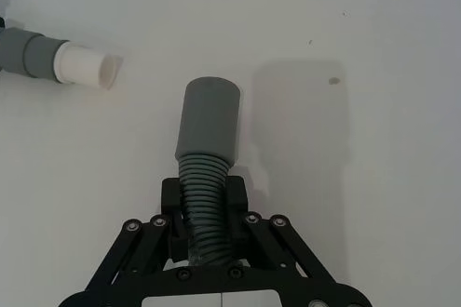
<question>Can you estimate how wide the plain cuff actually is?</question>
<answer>0.027 m</answer>
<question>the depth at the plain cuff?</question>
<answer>0.171 m</answer>
